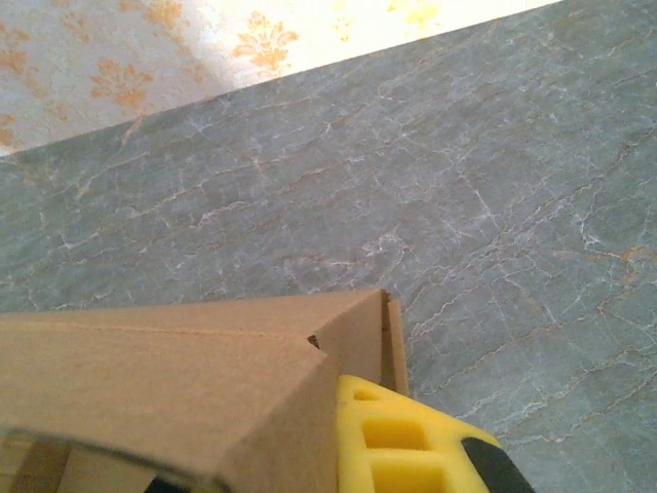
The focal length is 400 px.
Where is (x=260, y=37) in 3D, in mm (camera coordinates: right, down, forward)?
(-65, -184, 358)

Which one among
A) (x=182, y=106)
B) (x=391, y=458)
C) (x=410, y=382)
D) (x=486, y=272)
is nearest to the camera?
(x=391, y=458)

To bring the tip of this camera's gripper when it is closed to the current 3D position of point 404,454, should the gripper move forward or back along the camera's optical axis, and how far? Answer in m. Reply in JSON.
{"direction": "back", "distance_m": 0.034}

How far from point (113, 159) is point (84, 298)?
0.481 feet

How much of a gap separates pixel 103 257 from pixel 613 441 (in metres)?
0.345

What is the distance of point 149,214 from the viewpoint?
326mm

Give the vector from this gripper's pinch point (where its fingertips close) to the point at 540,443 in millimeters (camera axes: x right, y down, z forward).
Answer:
(99, 61, 97)

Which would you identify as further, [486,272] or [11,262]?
[11,262]

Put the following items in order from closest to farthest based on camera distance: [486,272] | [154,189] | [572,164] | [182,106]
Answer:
[486,272], [572,164], [154,189], [182,106]

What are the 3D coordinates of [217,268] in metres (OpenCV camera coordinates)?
(-0.082, 0.018, 0.283)

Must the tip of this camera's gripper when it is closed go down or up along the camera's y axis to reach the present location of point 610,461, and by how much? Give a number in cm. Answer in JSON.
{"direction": "down", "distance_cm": 6.4}

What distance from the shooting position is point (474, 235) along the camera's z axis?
257 mm

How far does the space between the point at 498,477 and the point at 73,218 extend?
38.2 cm

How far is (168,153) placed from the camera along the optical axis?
1.191 feet

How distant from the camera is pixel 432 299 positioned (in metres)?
0.240

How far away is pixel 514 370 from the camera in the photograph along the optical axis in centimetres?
21.0

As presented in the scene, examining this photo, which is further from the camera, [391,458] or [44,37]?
[44,37]

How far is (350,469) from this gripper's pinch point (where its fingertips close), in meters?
0.037

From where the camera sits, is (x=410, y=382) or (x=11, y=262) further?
(x=11, y=262)

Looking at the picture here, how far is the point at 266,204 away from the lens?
1.003ft

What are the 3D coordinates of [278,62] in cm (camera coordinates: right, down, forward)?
(-5.1, -17.2, 37.9)

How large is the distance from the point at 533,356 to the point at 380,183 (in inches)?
5.96

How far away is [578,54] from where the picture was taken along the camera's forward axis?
32.5cm

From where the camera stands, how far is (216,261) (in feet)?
0.941

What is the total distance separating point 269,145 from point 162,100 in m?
0.137

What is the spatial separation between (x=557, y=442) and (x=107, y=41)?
0.431m

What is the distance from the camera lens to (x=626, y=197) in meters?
0.249
